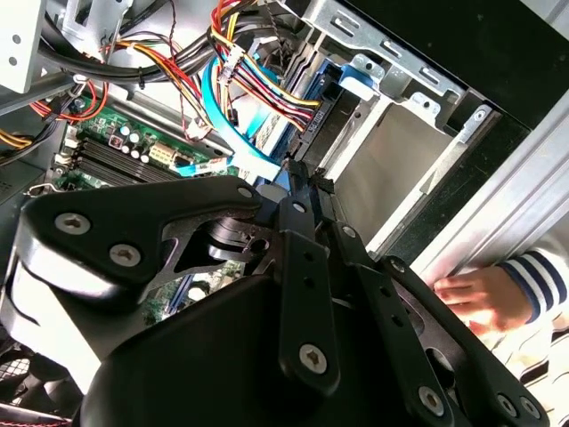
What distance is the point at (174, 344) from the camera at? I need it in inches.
2.5 inches

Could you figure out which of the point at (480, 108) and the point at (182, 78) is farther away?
the point at (182, 78)

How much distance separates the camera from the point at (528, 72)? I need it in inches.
6.2 inches

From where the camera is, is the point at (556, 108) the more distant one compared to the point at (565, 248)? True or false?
false

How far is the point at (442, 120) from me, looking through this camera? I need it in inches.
7.0 inches

